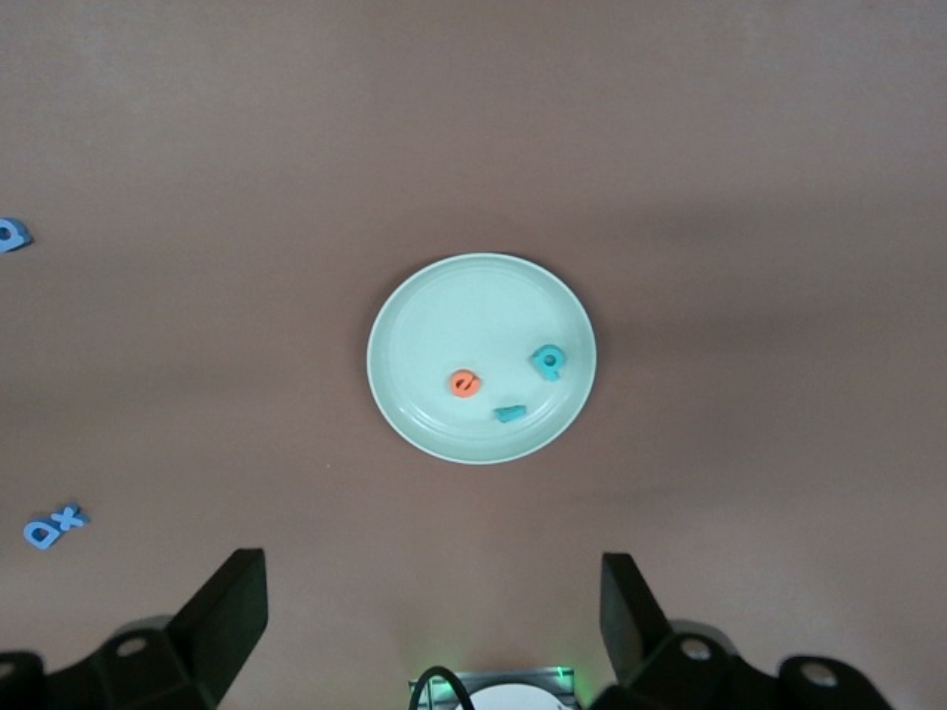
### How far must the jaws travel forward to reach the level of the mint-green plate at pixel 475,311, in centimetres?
34.5 centimetres

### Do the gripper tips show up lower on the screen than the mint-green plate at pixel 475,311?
Yes

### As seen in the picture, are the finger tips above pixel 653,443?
No

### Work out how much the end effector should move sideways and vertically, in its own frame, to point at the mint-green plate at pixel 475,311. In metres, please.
Right by 0.013 metres, up by 0.060 metres

